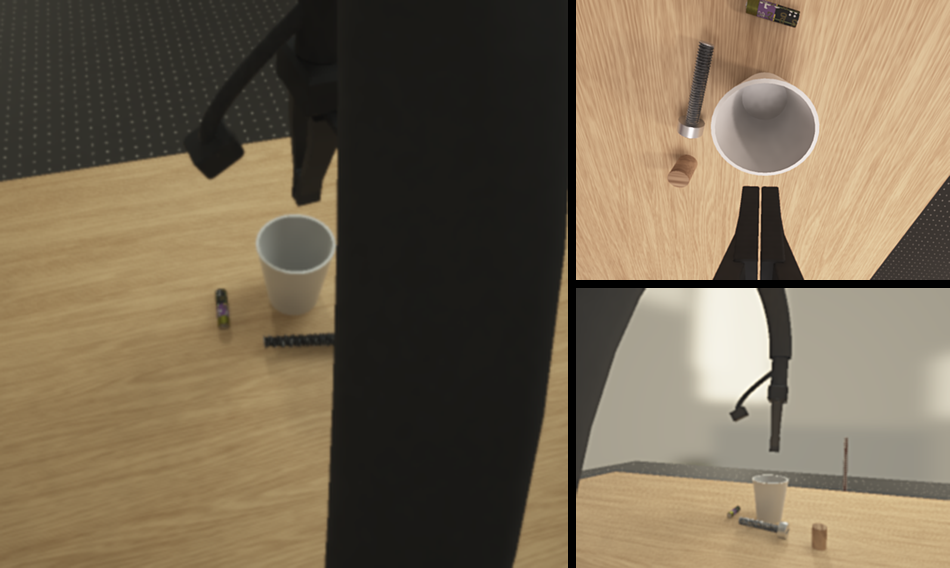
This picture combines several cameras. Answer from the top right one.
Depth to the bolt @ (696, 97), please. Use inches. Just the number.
8
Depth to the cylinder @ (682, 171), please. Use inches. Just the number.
10
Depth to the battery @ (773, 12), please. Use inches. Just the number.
7
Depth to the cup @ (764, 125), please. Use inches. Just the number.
9
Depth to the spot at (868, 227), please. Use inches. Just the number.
14
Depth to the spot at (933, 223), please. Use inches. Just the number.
60
